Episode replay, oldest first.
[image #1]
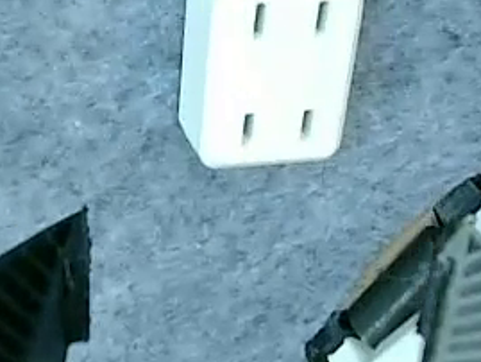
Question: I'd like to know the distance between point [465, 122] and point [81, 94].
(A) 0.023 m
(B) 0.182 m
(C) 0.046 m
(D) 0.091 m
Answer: D

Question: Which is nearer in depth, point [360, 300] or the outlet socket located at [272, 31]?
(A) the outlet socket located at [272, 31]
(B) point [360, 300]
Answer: A

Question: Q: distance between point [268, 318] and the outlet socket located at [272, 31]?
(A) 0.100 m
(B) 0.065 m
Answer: A

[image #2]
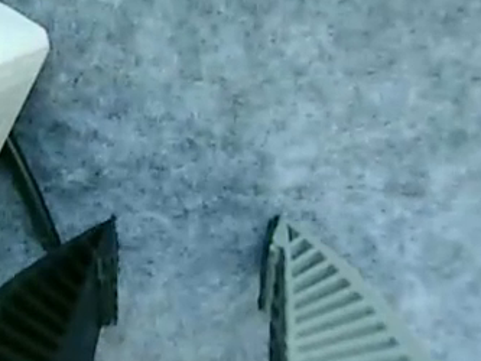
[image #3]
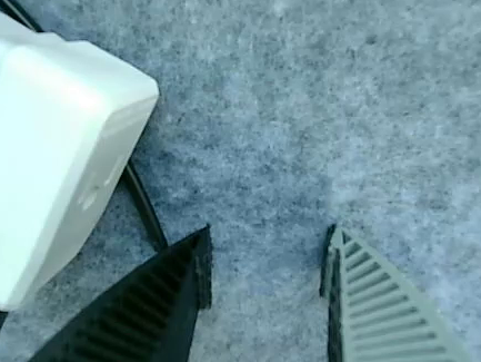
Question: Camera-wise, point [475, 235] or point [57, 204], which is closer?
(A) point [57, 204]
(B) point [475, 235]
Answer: A

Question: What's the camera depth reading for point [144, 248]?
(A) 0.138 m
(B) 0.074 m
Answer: A

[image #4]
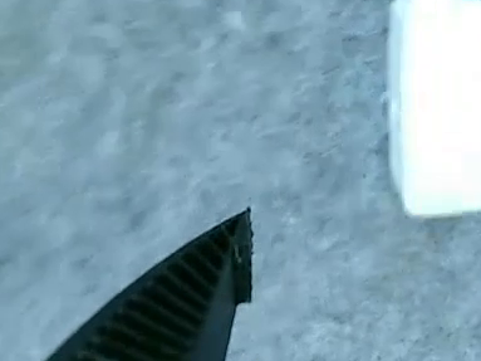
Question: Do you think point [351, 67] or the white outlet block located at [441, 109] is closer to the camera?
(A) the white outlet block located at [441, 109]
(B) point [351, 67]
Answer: A

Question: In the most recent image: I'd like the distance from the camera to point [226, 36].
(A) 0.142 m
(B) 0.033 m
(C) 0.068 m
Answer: A

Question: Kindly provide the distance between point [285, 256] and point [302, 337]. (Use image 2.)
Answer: 0.019 m

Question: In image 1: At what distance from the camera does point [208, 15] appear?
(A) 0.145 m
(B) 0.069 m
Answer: A

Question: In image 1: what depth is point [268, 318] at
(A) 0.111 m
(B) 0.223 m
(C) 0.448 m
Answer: B

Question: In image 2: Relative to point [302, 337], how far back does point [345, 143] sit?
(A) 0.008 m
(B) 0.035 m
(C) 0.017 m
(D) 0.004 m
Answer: B

